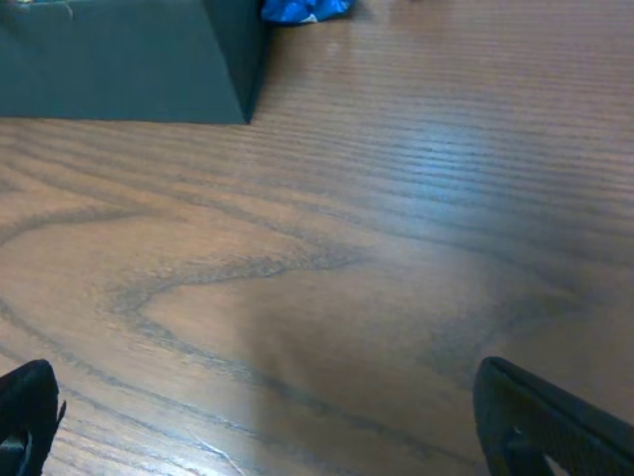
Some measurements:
hmm, the box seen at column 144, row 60... left of my hand or right?

Left

What is the vertical displacement of the box from the gripper axis in the gripper frame? Give it in cm. Round it.

Up by 6 cm

How much further along its pointing direction must the tool tip go to reach the level of the box? Give it in cm. Round it.

14 cm

